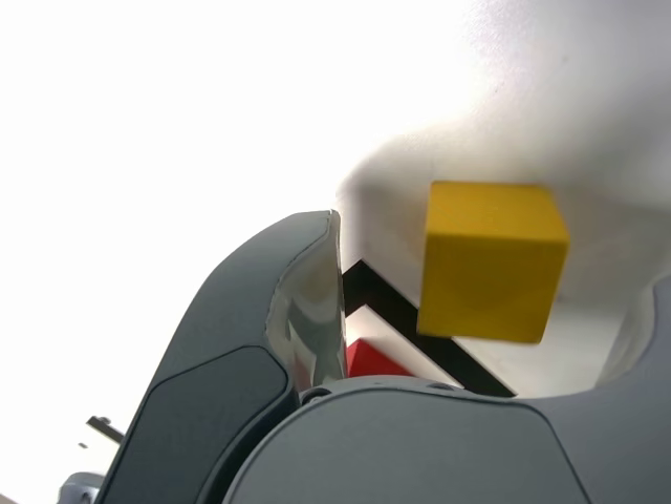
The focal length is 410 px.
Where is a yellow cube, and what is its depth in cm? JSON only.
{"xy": [497, 236], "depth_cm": 11.6}
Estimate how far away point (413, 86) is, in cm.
13.6
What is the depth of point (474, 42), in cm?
12.5
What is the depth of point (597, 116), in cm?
12.8
